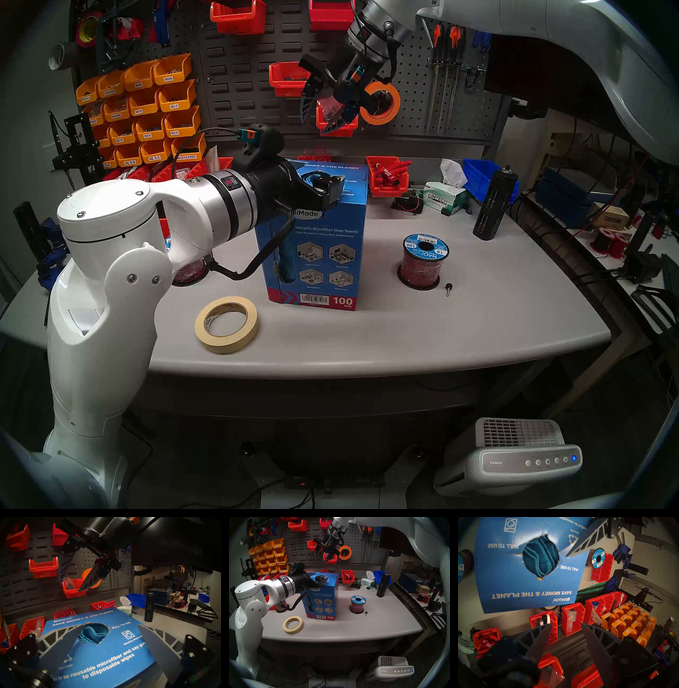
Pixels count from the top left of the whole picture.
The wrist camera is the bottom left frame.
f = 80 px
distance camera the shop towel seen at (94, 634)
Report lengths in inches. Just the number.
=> 5.7
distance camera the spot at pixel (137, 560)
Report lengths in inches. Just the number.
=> 20.5
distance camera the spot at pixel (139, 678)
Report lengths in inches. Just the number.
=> 3.0
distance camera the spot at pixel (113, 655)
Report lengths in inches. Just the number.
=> 3.7
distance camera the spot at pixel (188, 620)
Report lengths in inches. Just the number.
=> 24.1
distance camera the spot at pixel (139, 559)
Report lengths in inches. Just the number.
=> 20.2
